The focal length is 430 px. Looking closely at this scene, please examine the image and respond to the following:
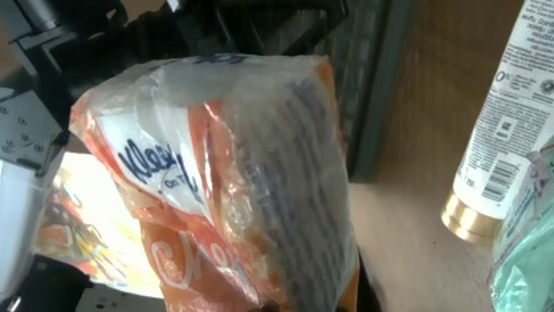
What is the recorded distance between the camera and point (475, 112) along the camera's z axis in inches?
14.45

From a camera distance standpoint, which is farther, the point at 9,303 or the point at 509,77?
the point at 9,303

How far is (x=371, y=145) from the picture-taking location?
63.7 centimetres

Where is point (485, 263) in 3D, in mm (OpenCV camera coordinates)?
(162, 83, 323)

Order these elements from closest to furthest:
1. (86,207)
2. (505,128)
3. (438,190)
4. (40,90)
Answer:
(505,128), (40,90), (438,190), (86,207)

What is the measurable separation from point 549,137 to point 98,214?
10.101 feet

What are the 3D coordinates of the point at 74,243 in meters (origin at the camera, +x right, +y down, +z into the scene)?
(-1.420, 0.618, 3.038)

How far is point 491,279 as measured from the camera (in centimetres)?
23.5

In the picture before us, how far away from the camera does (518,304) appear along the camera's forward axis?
0.746 feet

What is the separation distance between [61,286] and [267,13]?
0.382 meters

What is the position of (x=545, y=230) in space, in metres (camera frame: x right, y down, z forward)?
(0.127, 0.035, 0.197)

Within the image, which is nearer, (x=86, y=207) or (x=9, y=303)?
(x=9, y=303)

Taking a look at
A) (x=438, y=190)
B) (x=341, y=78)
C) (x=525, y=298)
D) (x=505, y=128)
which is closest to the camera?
(x=525, y=298)

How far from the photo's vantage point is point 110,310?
47.1cm

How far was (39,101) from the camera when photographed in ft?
1.041

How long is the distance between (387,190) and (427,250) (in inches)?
5.97

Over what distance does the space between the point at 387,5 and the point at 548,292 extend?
1.404ft

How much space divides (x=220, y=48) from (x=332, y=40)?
1.011 feet

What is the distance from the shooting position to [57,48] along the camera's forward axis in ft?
1.025

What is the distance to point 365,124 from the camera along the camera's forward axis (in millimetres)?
619

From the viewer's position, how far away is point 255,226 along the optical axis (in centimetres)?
7.7

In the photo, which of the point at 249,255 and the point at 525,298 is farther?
the point at 525,298

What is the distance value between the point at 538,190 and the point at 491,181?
5.5 centimetres
